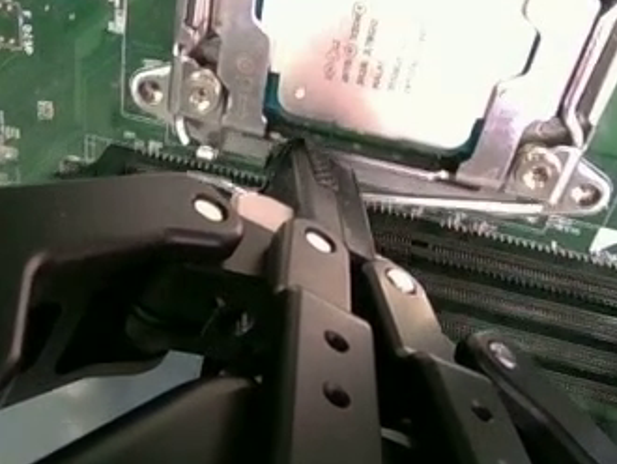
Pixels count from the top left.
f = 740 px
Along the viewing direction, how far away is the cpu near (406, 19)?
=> 0.135 m
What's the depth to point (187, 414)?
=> 0.083 m
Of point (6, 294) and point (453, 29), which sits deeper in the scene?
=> point (453, 29)
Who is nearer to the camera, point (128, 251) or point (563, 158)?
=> point (128, 251)
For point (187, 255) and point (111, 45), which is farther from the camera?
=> point (111, 45)
